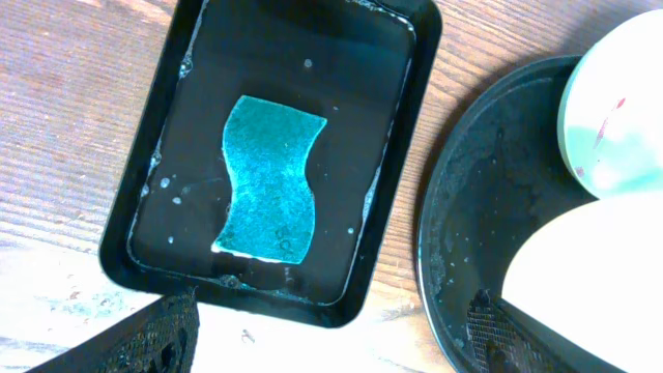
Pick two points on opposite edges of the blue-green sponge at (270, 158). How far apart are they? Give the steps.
Actual size ≈ 12.4 cm
Edge pixels: (259, 258), (277, 104)
Size in the image = √((277 − 259)² + (258 − 104)²) = 155 px
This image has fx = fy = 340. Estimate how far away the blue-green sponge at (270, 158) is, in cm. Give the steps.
Distance = focal length × actual size / size in the image = 340 × 12.4 / 155 = 27.2 cm
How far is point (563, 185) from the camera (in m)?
0.344
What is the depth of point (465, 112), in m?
0.298
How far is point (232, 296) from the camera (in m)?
0.253
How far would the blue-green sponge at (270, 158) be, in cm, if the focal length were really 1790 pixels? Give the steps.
Distance = focal length × actual size / size in the image = 1790 × 12.4 / 155 = 143.2 cm
